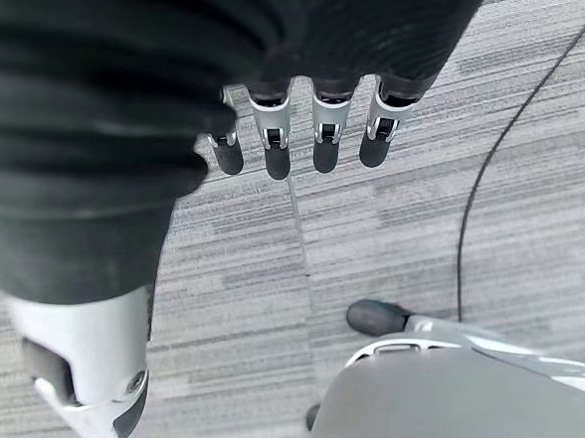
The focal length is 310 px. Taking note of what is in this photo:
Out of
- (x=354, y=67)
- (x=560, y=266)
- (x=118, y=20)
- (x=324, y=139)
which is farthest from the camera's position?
(x=560, y=266)

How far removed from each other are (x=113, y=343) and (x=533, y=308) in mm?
663

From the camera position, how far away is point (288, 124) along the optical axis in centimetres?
16.1

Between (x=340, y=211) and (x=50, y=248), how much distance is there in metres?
0.566

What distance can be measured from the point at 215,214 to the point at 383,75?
1.835 feet

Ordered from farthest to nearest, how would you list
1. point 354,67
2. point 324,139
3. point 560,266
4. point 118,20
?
point 560,266 > point 324,139 > point 354,67 > point 118,20

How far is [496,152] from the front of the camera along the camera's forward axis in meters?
0.581

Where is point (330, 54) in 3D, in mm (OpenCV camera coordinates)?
(9, -38, 76)

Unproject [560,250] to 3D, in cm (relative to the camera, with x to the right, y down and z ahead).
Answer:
(44.2, 5.4, 55.3)

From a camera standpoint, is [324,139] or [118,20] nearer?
[118,20]

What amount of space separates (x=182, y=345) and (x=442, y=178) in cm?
58.7

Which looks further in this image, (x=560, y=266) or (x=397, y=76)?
(x=560, y=266)

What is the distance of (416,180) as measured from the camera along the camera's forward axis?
23.28 inches

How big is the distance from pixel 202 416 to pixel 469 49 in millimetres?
848

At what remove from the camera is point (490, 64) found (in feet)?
1.958

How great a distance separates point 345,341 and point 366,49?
568 mm

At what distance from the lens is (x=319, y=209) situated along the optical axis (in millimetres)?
606

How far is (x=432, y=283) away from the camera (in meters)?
0.569

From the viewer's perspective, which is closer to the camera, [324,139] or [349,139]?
[324,139]

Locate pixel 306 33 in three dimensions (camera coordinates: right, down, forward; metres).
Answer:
(0.003, -0.037, 0.067)

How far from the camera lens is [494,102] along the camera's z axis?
0.589 metres

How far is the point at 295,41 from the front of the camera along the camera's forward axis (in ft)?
0.224

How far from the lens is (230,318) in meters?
0.603
